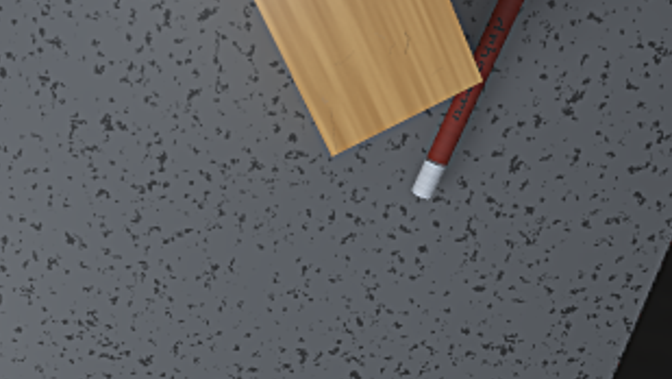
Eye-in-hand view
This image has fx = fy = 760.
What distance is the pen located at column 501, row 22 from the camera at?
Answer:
about 24.2 centimetres
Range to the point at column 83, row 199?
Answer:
about 25.0 centimetres
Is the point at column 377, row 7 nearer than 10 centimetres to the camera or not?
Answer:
no
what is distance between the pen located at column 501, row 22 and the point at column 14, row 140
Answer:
about 15.9 centimetres
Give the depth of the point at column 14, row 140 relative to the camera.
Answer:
about 24.2 centimetres
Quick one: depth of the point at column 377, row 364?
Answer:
about 27.8 centimetres
